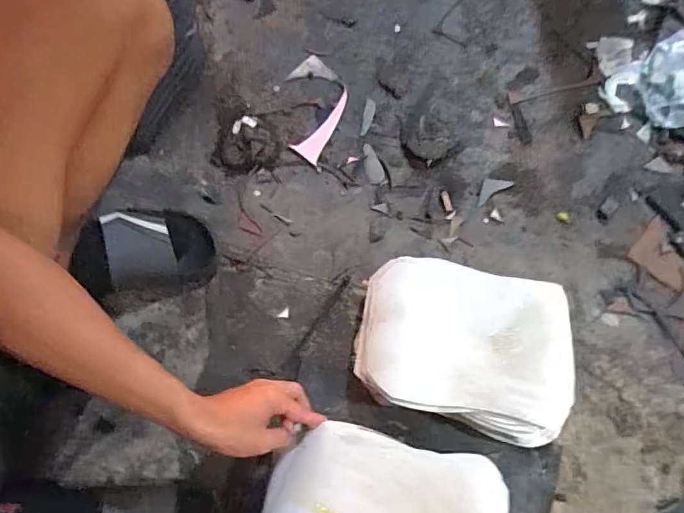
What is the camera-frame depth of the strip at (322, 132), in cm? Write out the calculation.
Edges: (347, 90), (291, 151)
Physical span across the line of sight ≈ 14.0 cm
Span in pixels = sqrt((347 - 291)^2 + (151 - 90)^2) = 83 px
Focal length ≈ 480 px
Distance = focal length * physical span / span in pixels = 480 * 14.0 / 83 = 81.0 cm
